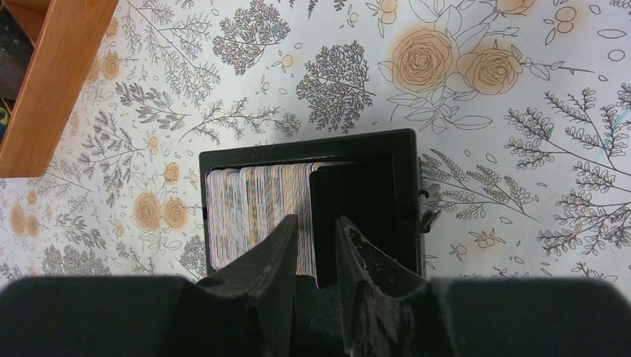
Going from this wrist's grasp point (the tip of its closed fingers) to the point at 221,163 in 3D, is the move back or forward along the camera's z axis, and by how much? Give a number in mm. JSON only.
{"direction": "forward", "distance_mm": 24}

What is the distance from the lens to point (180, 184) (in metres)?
0.30

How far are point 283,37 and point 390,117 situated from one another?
0.10m

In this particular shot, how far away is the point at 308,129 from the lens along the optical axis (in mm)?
237

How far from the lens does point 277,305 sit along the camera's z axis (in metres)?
0.08

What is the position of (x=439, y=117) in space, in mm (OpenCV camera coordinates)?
(74, -40, 197)

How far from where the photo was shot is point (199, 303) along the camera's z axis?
3.8cm

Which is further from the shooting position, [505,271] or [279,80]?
[279,80]

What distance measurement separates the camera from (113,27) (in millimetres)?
330

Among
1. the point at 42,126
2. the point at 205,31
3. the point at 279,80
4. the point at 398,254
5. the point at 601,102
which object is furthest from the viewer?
the point at 42,126

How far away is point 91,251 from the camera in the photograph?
372mm

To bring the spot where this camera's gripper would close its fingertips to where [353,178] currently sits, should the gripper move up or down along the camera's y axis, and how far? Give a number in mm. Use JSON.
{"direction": "up", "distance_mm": 20}

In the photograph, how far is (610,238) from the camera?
0.16 m

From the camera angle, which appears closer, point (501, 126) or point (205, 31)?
point (501, 126)

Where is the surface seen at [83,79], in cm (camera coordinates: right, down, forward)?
(-26.3, -11.4, 35.6)

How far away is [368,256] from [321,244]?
0.06 m

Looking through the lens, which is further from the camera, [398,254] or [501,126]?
[501,126]

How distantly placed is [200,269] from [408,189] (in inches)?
9.11

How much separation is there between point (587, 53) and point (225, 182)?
0.653ft

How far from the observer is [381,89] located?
212 mm

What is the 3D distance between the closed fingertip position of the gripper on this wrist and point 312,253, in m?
0.01

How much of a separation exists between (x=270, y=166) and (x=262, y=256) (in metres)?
0.07

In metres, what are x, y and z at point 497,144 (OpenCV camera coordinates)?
(0.103, -0.022, 0.185)

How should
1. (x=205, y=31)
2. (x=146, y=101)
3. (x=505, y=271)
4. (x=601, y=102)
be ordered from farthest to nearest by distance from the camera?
(x=146, y=101), (x=205, y=31), (x=505, y=271), (x=601, y=102)

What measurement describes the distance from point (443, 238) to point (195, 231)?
213mm

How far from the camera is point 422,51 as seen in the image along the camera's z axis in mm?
199

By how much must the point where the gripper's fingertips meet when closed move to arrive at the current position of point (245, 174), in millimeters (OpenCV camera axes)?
(-36, -22, 15)
